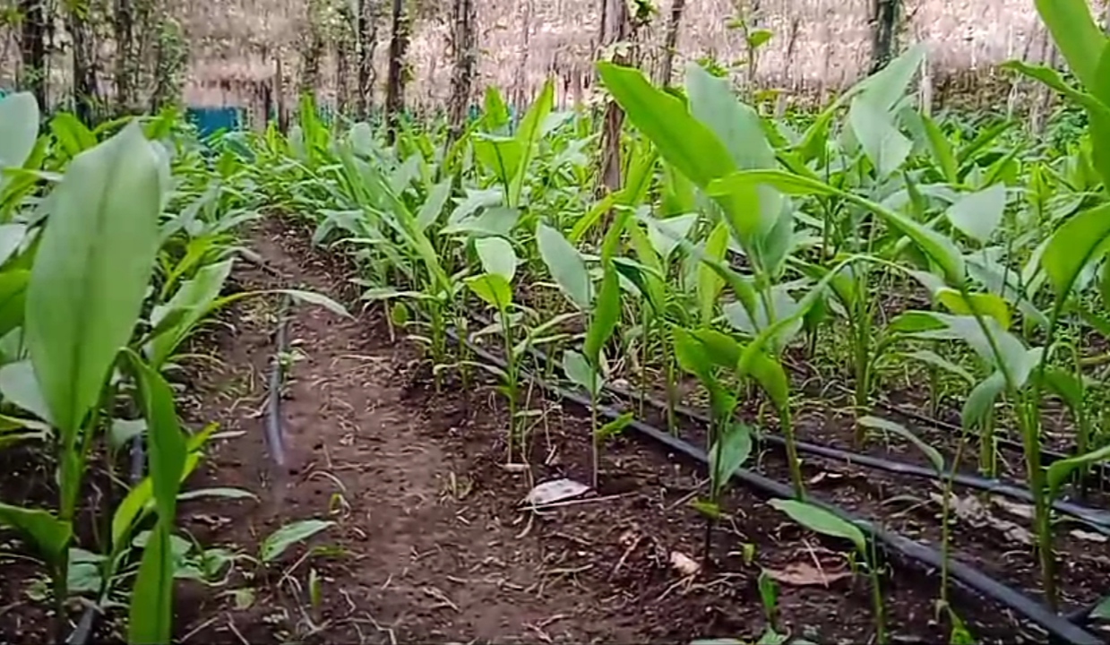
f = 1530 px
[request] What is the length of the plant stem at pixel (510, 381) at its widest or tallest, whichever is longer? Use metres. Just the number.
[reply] 0.24
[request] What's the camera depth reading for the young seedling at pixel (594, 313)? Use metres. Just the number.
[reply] 2.16
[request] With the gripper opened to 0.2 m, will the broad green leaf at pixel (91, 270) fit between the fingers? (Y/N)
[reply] Y
